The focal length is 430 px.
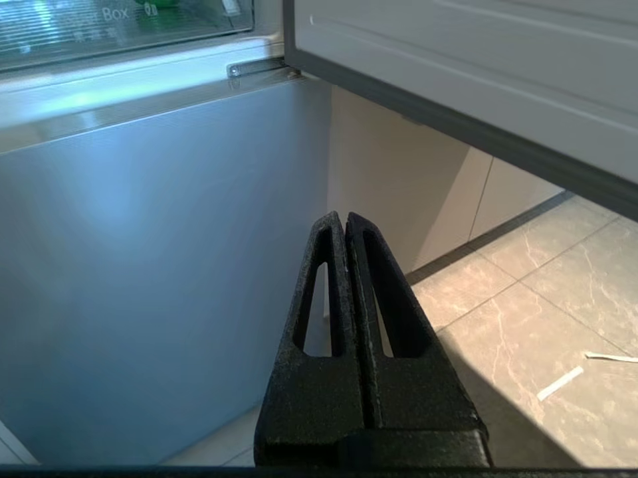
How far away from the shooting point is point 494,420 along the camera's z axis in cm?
103.6

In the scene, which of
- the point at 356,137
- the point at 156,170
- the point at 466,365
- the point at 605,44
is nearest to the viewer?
the point at 605,44

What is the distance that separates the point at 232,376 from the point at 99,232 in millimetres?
470

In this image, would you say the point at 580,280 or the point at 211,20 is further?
the point at 580,280

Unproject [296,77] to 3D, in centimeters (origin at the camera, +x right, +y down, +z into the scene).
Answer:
(-3.4, -23.4, 62.3)

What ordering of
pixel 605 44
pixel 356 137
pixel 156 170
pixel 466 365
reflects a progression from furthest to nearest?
pixel 466 365 → pixel 356 137 → pixel 156 170 → pixel 605 44

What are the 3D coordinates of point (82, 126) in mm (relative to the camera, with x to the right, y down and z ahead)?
(-280, -133, 499)

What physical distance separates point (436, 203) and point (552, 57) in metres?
0.83

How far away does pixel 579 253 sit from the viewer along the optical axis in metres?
1.48

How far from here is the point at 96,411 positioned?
0.73m

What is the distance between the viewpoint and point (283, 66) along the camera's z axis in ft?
2.16

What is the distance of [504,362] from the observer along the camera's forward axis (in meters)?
1.16

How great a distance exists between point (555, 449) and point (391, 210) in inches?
26.15

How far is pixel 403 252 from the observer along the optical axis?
1190 millimetres

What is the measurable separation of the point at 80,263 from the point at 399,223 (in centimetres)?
75.3

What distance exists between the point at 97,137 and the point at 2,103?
4.36 inches

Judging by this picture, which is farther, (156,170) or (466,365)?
(466,365)

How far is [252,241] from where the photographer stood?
728 millimetres

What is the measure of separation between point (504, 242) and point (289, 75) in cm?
114.4

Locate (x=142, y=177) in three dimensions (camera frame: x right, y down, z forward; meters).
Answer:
(-0.231, -0.080, 0.555)

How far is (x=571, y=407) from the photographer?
106.9 cm

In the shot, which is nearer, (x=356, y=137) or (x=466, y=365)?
(x=356, y=137)

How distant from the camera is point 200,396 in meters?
0.88
